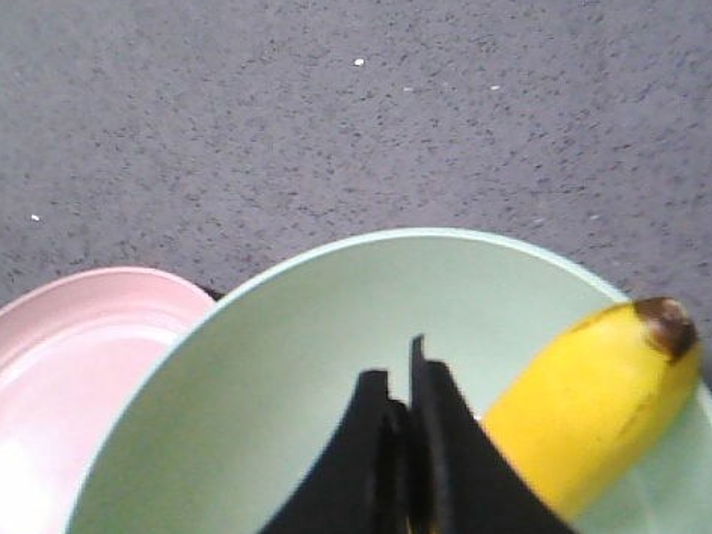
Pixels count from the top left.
Please identify which of the bowl at pixel (261, 403) and point (151, 228) is nearest the camera. the bowl at pixel (261, 403)
Please identify which of point (632, 224) and point (358, 400) is nearest the camera. point (358, 400)
Please identify which of point (614, 524) and point (352, 506) is nearest the camera. point (352, 506)
